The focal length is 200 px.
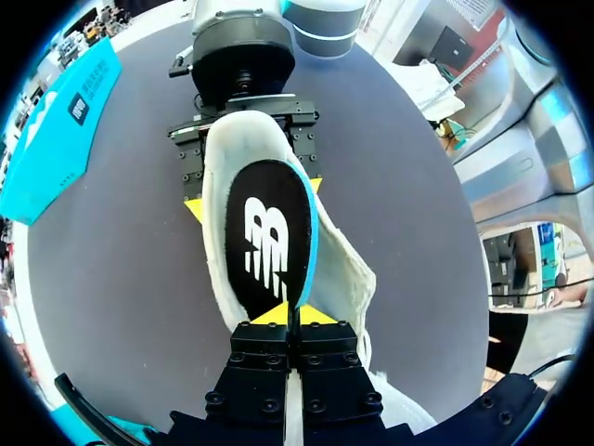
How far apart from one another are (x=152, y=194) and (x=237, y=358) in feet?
0.684

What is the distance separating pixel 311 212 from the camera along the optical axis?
0.331 feet

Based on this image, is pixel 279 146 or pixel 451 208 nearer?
pixel 279 146

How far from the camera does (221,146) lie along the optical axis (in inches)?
3.85

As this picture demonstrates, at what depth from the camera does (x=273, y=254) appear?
10.4 centimetres

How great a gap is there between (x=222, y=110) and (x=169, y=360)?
263 millimetres

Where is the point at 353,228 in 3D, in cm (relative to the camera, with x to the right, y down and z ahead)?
(6.5, 0.1, 21.5)

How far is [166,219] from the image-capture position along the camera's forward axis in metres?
0.183

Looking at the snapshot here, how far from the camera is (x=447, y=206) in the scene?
25.4 centimetres

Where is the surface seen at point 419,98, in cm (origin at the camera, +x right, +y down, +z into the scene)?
(81.2, -83.7, 87.9)

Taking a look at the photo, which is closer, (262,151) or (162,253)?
(262,151)

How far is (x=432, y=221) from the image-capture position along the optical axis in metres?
0.240

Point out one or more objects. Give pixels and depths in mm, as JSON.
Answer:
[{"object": "black insole", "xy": [268, 243], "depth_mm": 105}]

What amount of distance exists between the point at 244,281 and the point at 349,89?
342 mm

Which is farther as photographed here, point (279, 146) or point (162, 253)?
point (162, 253)

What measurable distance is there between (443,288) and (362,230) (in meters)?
0.168

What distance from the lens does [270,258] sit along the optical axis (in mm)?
105

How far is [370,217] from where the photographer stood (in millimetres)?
222
